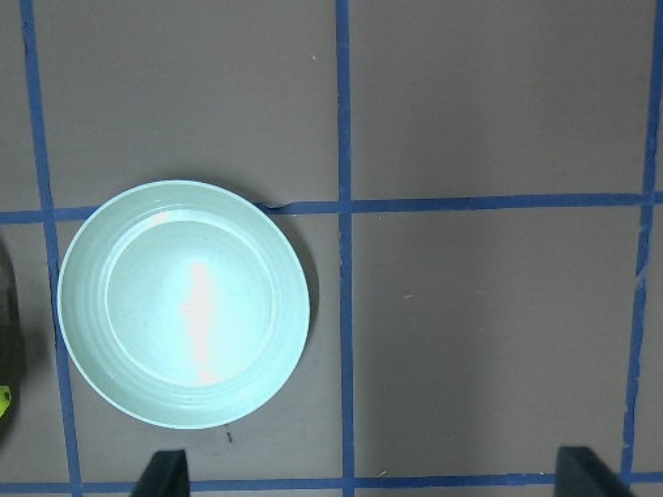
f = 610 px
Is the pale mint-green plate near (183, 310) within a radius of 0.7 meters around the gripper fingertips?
Yes.
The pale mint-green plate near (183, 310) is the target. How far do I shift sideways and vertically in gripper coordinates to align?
0.135 meters to the left, 0.030 meters down.
